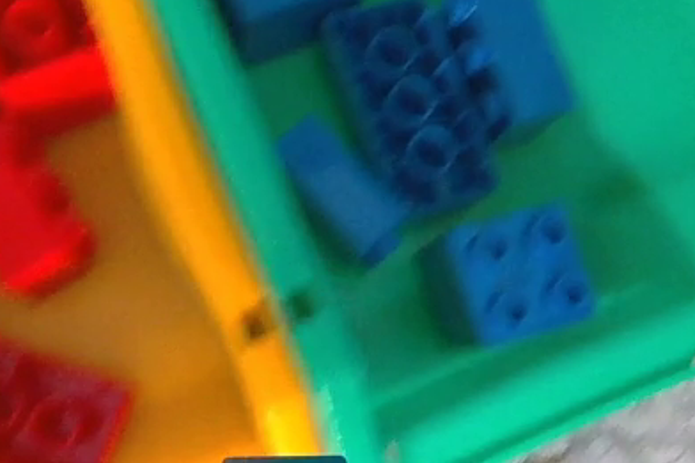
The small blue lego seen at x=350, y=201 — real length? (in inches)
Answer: 1.7 in
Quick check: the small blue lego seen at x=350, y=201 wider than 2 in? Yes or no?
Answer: no
